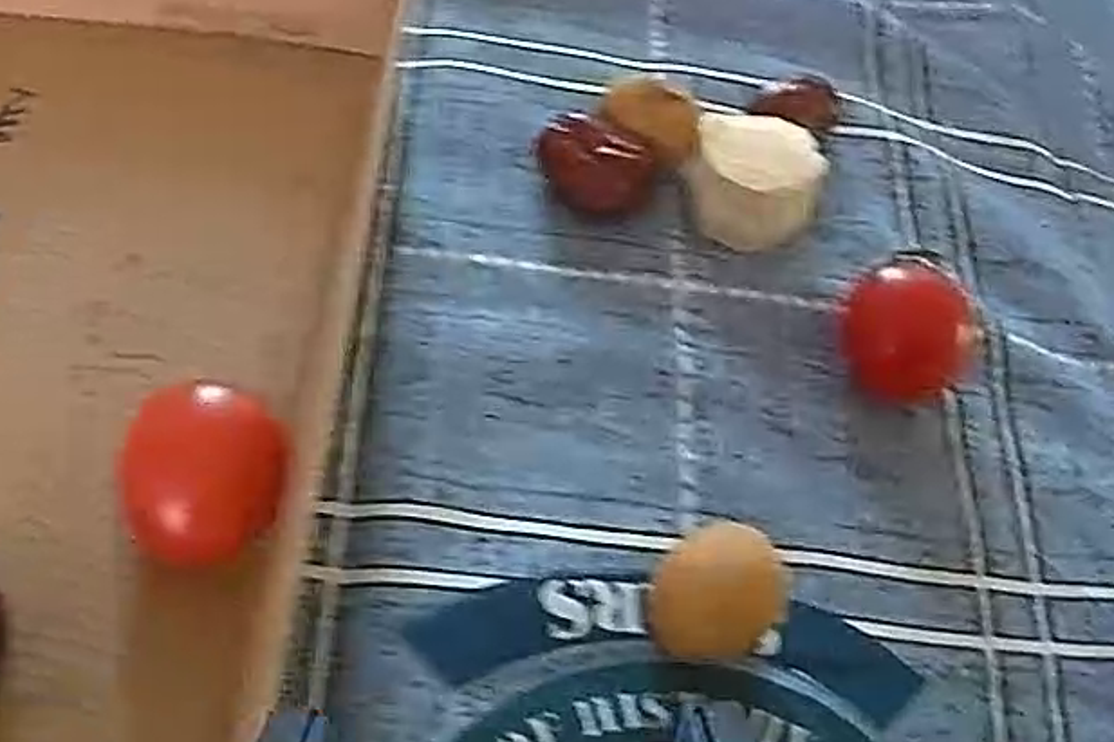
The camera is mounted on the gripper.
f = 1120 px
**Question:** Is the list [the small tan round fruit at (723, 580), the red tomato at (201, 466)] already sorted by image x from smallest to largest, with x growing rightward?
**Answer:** No.

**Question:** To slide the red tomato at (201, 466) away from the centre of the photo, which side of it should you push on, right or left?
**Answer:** Right.

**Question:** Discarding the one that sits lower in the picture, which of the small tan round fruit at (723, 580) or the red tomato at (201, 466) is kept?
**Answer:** The red tomato.

